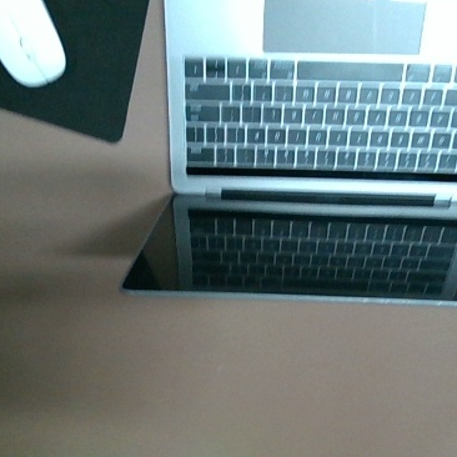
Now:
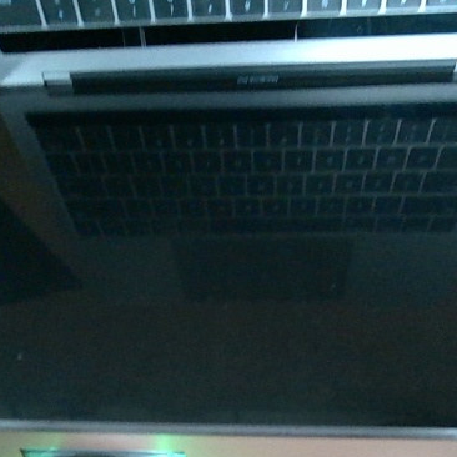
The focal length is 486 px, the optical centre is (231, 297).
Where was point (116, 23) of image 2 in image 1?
[255, 164]
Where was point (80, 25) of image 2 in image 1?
[235, 164]
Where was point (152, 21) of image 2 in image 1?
[274, 165]
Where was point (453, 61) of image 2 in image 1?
[433, 196]
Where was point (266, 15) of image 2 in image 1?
[335, 166]
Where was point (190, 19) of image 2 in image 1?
[295, 165]
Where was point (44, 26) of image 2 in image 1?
[214, 163]
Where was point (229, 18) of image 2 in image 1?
[316, 166]
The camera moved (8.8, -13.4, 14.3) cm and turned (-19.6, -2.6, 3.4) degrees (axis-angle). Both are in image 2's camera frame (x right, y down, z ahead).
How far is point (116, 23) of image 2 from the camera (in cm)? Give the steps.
Same point in image 1: (255, 164)
Lens distortion: small
Corrected for the turn = (255, 164) rotated by (19.6, 2.6, -3.4) degrees = (269, -45)
Shift in x = 269 - 116 = 153 px
Pixels from centre = 269 - 231 = 38 px
Depth = (focal length * move right - pixels from centre * move ahead) / shift = (486 * 8.8 - 38 * 14.3) / 153 = (4276.8 - 543.4) / 153 = 3733.4 / 153 = 24.4 cm
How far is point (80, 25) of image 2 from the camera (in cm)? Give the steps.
Same point in image 1: (235, 164)
Lens distortion: small
Corrected for the turn = (235, 164) rotated by (19.6, 2.6, -3.4) degrees = (245, -43)
Shift in x = 245 - 80 = 165 px
Pixels from centre = 245 - 231 = 14 px
Depth = (focal length * move right - pixels from centre * move ahead) / shift = (486 * 8.8 - 14 * 14.3) / 165 = (4276.8 - 200.2) / 165 = 4076.6 / 165 = 24.7 cm
